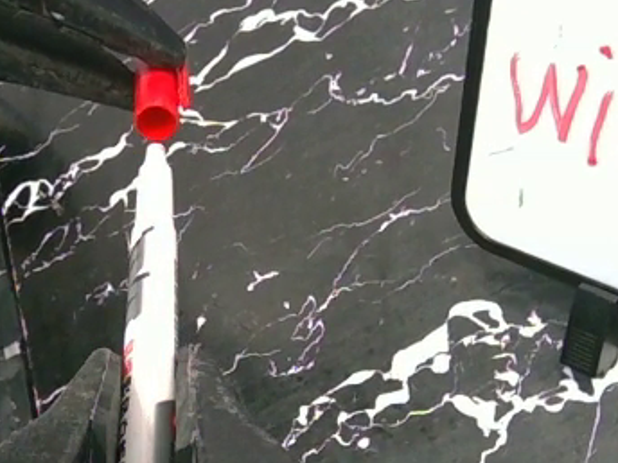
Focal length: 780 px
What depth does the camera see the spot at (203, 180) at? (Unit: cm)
It's 40cm away.

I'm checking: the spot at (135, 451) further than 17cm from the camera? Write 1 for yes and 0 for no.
0

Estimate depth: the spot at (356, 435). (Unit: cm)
31cm.

